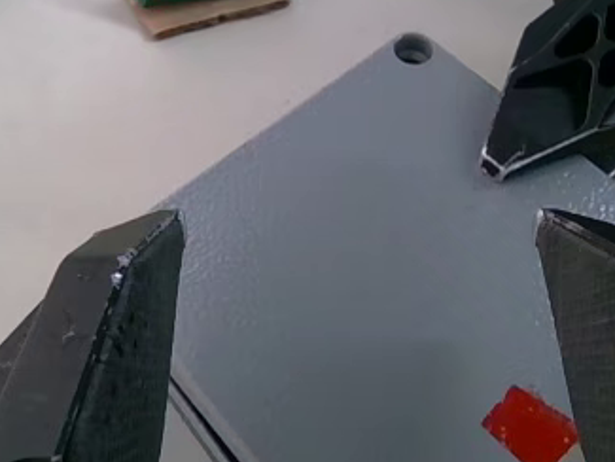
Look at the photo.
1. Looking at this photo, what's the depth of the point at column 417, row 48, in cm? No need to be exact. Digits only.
15
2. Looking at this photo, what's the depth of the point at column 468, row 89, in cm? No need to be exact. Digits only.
14
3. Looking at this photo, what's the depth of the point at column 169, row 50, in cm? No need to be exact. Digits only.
22
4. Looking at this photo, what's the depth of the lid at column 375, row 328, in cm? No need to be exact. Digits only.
12
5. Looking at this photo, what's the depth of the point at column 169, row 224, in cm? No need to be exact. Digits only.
9
